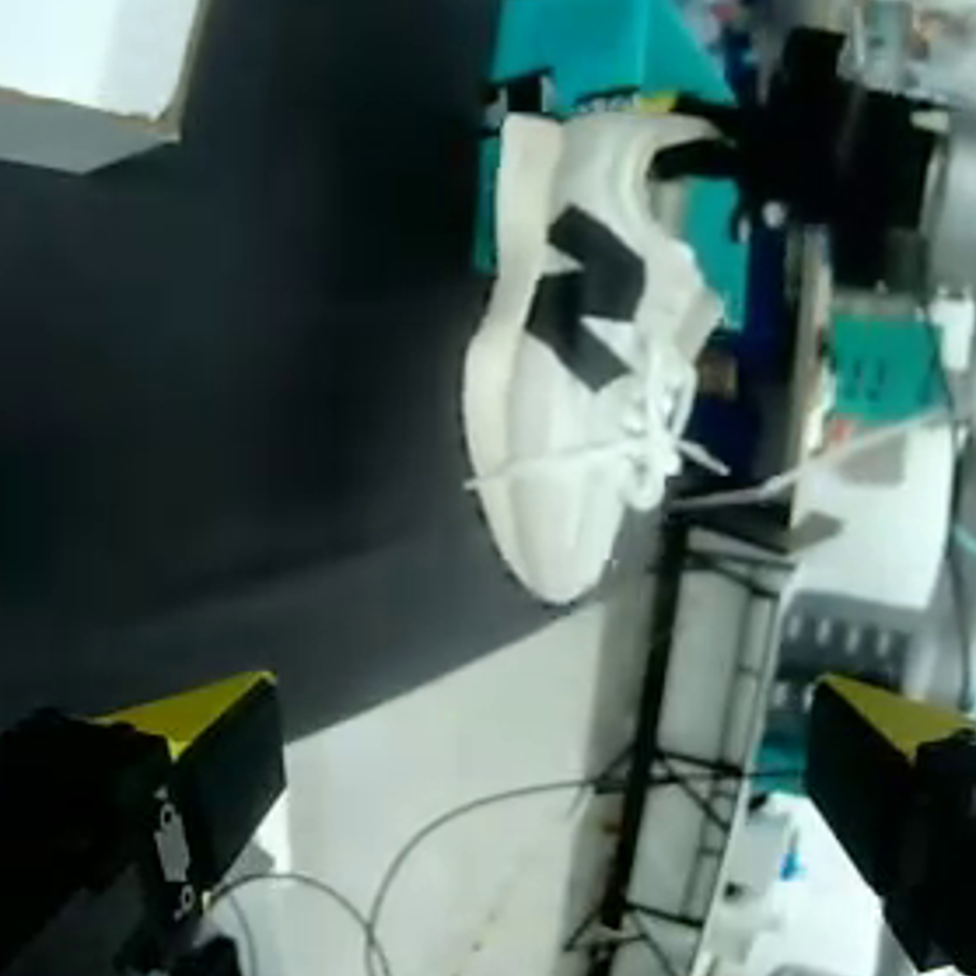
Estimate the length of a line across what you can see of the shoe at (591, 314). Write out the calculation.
Physical size: about 26.7 cm
Edge pixels: (585, 590), (596, 114)
Size in the image = sqrt((596 - 585)^2 + (590 - 114)^2) = 476 px
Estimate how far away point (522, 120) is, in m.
0.410
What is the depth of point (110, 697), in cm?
37.3
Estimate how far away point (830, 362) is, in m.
2.849
